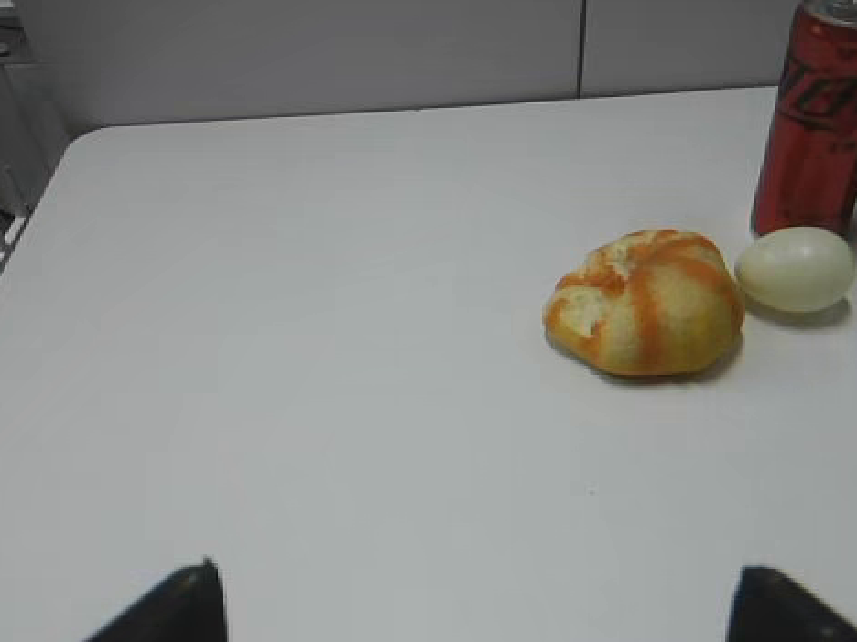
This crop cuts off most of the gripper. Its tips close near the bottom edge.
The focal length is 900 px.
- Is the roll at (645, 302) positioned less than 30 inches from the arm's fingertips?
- yep
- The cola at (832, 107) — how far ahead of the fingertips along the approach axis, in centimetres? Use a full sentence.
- Ignoring sideways offset, the cola at (832, 107) is ahead of the fingertips along the tool axis by 40.2 centimetres.
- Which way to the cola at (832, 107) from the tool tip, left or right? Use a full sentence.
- Horizontally, the cola at (832, 107) is offset from the gripper to the right.
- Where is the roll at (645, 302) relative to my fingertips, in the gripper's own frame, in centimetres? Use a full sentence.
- The fingertips will meet the roll at (645, 302) after a gripper-frame move of 9.2 centimetres to the right, 4.3 centimetres down and 34.7 centimetres forward.
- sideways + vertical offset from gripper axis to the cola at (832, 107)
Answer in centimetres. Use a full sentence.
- To line the gripper up with the cola at (832, 107) in its own frame, it should move 19.3 centimetres to the right and 4.9 centimetres up.
